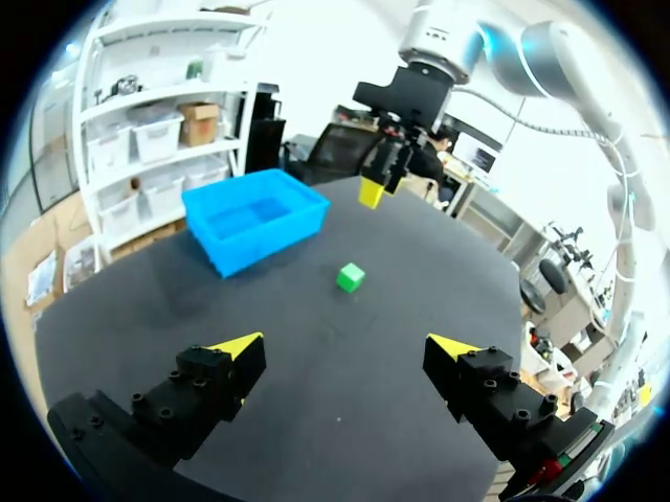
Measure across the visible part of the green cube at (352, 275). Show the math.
Physical size ≈ 4.1 cm
Edges: (341, 287), (359, 268)
Apparent size = √((359 - 341)² + (287 - 268)²) = 26 px
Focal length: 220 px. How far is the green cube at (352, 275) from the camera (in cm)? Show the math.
Distance from the camera = focal length × physical size / apparent size = 220 × 4.1 / 26 = 34.7 cm
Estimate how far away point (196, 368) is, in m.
0.063
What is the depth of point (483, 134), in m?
2.254
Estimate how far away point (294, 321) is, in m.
0.281
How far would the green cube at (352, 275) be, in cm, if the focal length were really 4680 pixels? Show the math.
Distance from the camera = focal length × physical size / apparent size = 4680 × 4.1 / 26 = 738.0 cm
